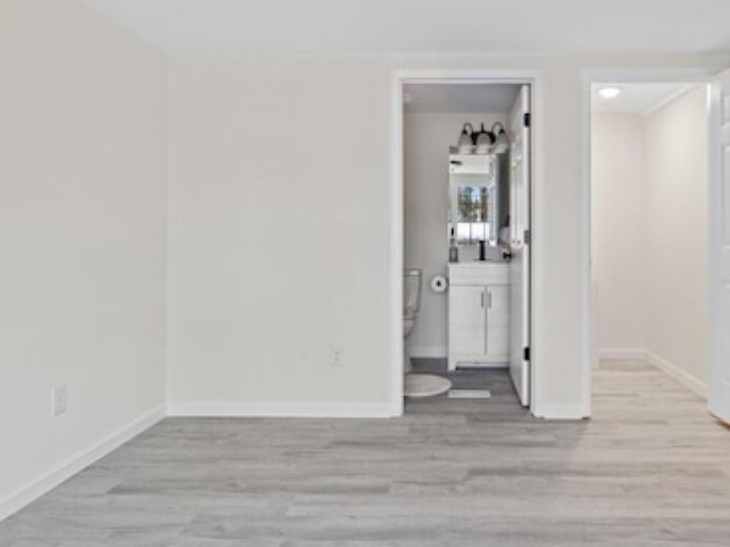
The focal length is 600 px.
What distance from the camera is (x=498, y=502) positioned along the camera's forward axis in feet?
8.03

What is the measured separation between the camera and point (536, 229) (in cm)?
350

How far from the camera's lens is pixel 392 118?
11.7ft

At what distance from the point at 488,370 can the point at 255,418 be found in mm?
1987

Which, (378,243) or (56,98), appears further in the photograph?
(378,243)

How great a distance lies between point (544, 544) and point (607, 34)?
8.22 feet

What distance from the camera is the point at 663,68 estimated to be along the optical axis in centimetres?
327

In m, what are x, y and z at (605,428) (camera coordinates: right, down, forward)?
(1.37, 0.88, 3.29)

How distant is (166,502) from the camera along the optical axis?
2658mm

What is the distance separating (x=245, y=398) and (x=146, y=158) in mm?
1514

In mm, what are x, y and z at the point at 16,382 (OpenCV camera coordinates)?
(-1343, 420, 2637)

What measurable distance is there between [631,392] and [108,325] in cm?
327

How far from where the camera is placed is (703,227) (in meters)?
3.89

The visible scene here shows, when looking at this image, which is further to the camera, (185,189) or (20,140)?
(185,189)

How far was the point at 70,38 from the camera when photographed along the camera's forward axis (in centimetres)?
287

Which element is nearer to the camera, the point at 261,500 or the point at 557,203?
the point at 261,500

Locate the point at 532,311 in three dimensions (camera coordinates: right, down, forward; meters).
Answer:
(1.04, 0.23, 3.61)

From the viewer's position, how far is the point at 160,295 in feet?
12.3

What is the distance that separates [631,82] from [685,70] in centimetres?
32

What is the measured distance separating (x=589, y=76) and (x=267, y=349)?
2538 mm

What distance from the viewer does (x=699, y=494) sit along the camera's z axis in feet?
7.86
